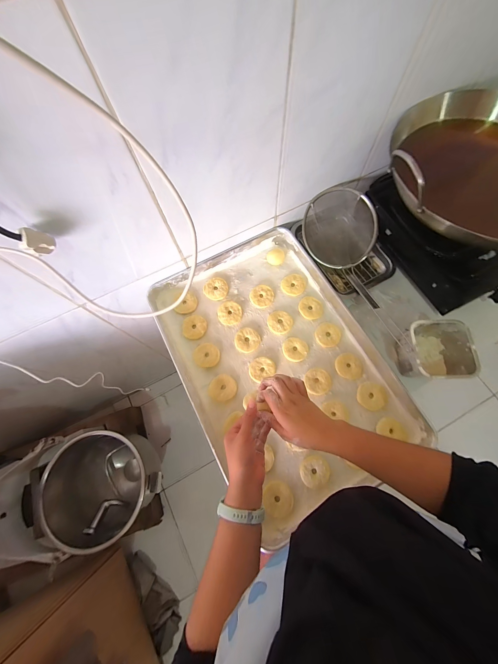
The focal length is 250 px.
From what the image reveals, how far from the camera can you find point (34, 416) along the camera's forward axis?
1180 mm

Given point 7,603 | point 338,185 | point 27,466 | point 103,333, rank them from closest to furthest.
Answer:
point 338,185
point 103,333
point 27,466
point 7,603

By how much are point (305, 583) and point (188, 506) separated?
45.58 inches

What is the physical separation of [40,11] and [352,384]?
2.213 ft

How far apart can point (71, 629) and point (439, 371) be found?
1.231 metres

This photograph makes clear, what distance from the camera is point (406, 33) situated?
39.8 cm

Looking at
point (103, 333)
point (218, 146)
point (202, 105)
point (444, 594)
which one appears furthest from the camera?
point (103, 333)

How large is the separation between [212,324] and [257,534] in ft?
1.344

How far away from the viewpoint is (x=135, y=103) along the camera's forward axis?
30.3 centimetres

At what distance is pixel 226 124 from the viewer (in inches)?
14.79

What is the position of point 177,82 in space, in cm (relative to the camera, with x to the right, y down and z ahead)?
(-8.7, -30.3, 30.4)

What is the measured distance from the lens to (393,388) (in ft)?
1.746

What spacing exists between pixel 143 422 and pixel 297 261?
1.047 metres

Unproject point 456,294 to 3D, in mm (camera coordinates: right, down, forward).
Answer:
(452, -81, 543)

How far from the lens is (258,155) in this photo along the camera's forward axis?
1.483 ft

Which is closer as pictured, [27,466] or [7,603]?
[27,466]

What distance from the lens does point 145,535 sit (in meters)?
1.066

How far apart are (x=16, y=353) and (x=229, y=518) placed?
24.05 inches

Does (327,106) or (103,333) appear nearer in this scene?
(327,106)

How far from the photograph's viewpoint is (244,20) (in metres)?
0.289

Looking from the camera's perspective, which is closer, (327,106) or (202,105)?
(202,105)

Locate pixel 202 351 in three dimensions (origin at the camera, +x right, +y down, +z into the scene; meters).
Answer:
(-0.110, 0.046, 0.587)

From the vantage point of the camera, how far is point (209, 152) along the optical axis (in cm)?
39.9
